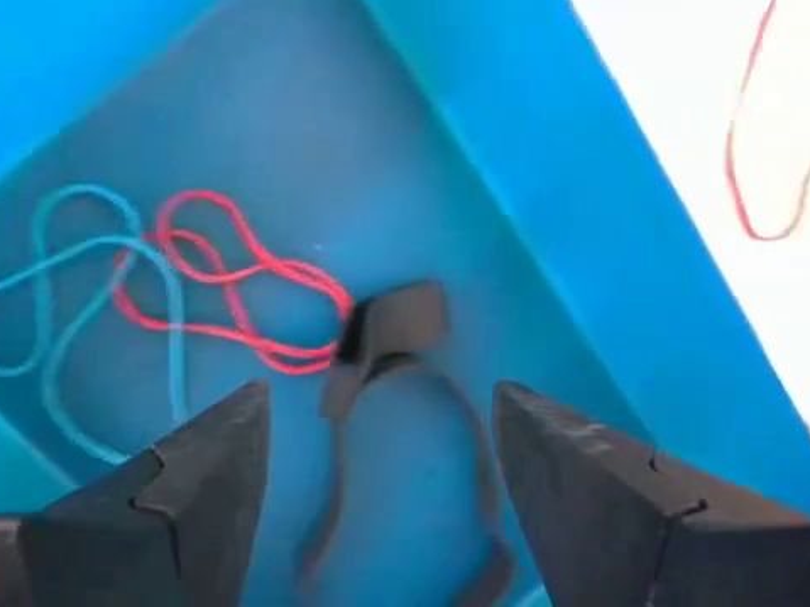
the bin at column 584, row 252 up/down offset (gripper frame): up 0.014 m
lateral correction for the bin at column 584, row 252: right 0.067 m
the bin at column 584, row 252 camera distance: 0.168 m
